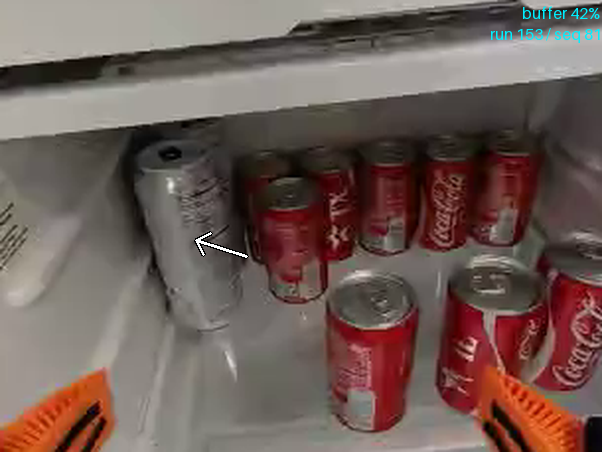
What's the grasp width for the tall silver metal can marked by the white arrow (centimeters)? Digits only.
6.9

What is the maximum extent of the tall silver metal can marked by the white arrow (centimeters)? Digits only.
15.9

